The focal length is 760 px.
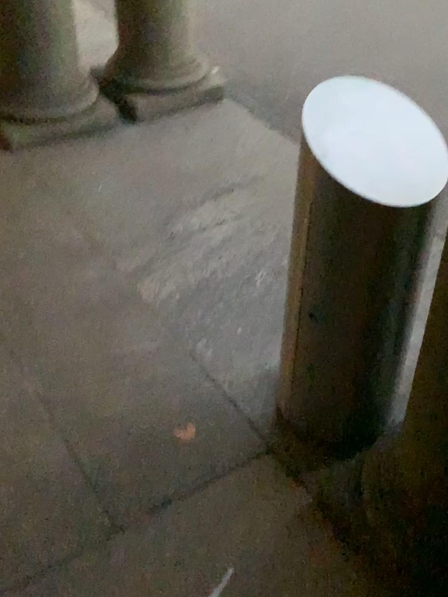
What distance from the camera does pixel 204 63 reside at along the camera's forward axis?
4.44 meters

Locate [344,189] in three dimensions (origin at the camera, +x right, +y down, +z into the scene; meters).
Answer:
(0.29, -0.26, 1.80)

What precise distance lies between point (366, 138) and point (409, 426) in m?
0.72

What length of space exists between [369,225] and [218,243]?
1.39 metres

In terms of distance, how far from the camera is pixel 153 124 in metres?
4.02

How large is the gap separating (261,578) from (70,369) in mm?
971

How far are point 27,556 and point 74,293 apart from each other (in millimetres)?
1094

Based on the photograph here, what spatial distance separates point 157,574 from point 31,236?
163cm

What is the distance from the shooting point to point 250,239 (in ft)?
10.5

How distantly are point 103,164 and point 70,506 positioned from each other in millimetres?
1935

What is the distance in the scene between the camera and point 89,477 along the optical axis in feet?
7.41

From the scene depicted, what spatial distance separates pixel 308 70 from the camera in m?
4.63

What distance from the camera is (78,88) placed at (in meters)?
3.86

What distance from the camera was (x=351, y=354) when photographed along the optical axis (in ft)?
6.98

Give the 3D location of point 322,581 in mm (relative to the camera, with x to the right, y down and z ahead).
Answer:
(256, 730, 2016)

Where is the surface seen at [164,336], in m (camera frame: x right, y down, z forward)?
(-0.21, 0.14, 2.74)

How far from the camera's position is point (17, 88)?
12.3 feet

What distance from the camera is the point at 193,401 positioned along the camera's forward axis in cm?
249
